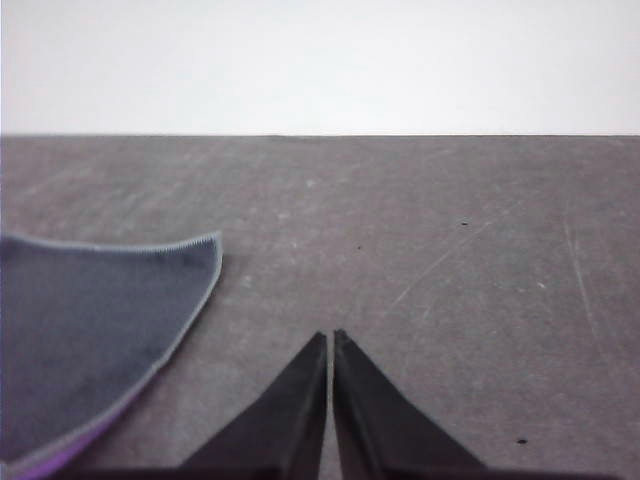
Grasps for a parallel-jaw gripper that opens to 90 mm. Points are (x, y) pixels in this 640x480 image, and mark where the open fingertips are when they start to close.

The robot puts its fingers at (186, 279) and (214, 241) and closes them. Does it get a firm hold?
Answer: Yes

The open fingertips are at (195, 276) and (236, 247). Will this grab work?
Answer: Yes

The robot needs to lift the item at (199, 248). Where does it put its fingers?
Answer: [[157, 269], [243, 243]]

